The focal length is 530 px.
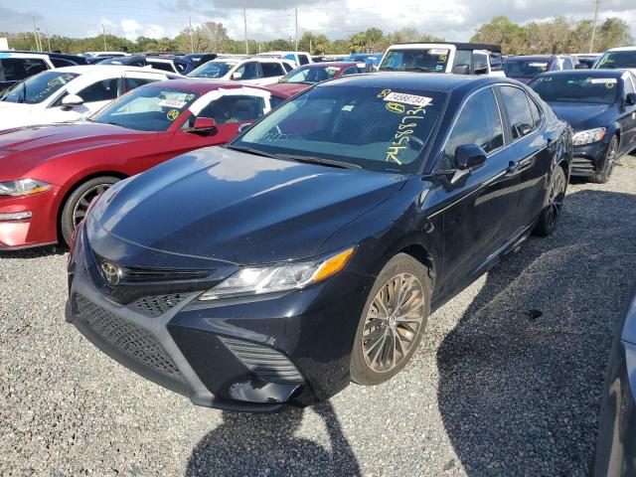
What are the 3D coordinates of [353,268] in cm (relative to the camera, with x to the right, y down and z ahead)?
(16, 14, 241)

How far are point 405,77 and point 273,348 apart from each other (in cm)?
250

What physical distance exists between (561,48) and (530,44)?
287 centimetres

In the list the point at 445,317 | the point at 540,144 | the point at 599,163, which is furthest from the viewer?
the point at 599,163

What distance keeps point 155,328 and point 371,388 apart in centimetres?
124

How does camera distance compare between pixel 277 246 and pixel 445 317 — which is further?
pixel 445 317

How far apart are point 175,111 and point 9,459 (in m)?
3.86

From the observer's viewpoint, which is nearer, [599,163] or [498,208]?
[498,208]

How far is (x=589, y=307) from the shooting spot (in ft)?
12.4

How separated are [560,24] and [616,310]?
55.9 metres

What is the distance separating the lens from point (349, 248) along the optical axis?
7.90 feet

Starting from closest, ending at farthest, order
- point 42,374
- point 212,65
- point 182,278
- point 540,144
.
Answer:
point 182,278, point 42,374, point 540,144, point 212,65

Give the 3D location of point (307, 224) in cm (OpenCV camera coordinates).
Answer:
(-5, -7, 248)

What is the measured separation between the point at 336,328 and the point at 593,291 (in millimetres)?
2599

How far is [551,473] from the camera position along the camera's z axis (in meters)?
2.30

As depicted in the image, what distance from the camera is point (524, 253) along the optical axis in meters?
4.81

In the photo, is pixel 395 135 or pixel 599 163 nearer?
pixel 395 135

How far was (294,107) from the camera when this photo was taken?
397 centimetres

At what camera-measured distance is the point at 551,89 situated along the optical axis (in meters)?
8.48

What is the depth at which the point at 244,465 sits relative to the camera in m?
2.36

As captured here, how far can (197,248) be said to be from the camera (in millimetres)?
2359

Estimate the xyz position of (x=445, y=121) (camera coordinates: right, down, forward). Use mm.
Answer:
(793, -725, 3271)

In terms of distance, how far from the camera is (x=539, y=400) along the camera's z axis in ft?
9.08
